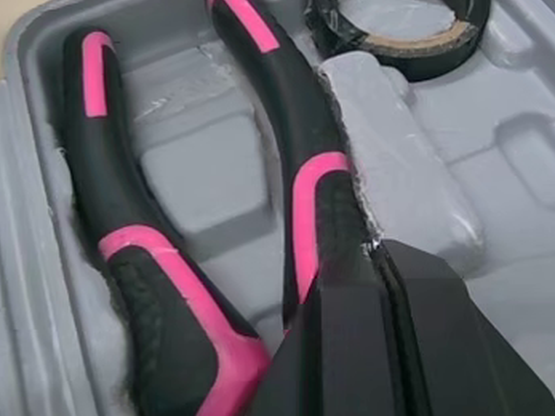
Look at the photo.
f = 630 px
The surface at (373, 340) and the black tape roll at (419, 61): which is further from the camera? The black tape roll at (419, 61) is the more distant one.
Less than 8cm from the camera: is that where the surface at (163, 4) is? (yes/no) no
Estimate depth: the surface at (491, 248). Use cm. 11.9cm, roughly.
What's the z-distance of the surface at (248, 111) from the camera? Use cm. Maybe 14.7cm.
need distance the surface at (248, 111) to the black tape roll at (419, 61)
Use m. Roughly 0.040m in a straight line.
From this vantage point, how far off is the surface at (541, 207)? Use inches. Estimated at 4.8in.
